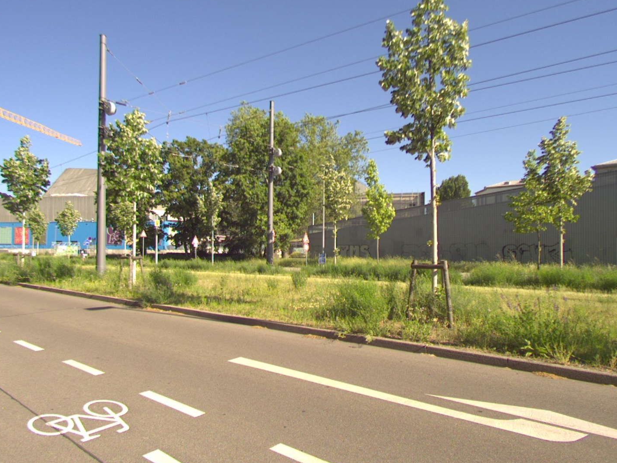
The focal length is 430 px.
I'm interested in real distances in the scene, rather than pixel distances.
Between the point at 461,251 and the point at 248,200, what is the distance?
22.8 meters

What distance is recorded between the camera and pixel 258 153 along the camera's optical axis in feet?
172

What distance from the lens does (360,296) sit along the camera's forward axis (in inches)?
297

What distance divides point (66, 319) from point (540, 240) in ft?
94.2

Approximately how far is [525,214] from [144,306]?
89.0 ft

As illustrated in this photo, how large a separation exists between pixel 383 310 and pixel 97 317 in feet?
19.7

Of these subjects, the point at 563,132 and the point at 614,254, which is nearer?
the point at 563,132

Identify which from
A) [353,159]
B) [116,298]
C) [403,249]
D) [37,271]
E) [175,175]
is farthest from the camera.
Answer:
[353,159]

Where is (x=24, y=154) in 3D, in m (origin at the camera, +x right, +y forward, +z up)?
(-13.06, 19.55, 3.43)

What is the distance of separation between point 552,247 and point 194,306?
32.0m

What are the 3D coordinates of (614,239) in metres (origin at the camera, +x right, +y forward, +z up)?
(21.43, 31.11, -0.53)

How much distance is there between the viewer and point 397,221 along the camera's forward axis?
42.8m

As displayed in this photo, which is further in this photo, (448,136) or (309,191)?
(309,191)

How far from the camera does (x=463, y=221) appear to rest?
38.4 meters

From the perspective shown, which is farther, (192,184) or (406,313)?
(192,184)

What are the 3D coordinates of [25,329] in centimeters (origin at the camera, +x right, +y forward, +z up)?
(-523, 781, -176)

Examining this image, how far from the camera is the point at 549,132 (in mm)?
16672

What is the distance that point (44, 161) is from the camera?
20486 millimetres

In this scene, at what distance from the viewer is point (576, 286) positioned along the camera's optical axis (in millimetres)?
14036

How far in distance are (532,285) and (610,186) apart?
874 inches

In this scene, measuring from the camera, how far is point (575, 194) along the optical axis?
52.1 ft

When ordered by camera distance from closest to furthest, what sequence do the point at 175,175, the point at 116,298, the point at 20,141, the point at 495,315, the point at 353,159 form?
the point at 495,315
the point at 116,298
the point at 20,141
the point at 175,175
the point at 353,159

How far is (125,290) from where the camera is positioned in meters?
13.0
